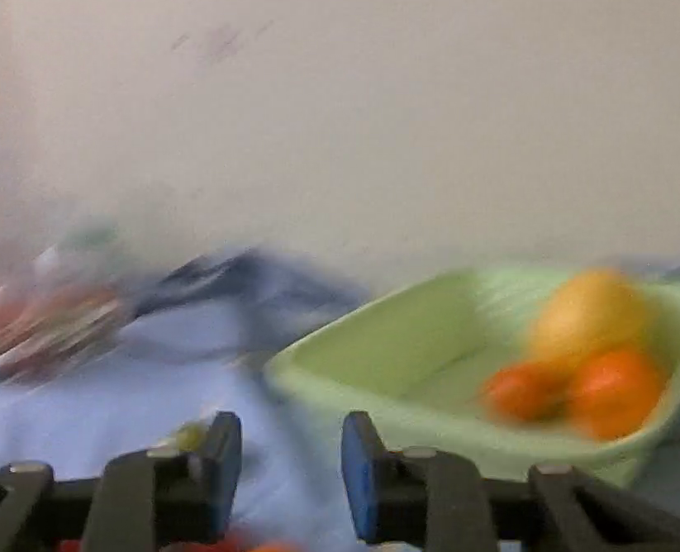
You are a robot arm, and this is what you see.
In the comparison between the spot at pixel [276, 88] and the spot at pixel [467, 368], the closer to the camera is the spot at pixel [467, 368].
Seen from the camera, of the spot at pixel [620, 250] and the spot at pixel [490, 526] the further one is the spot at pixel [620, 250].
The spot at pixel [654, 16] appears at a camera distance of 11.6 inches.
Looking at the spot at pixel [40, 97] and the spot at pixel [573, 288], the one further back is the spot at pixel [40, 97].
Measured in 3D, the distance from the spot at pixel [654, 16] to the spot at pixel [490, 526] is 12.8 inches.
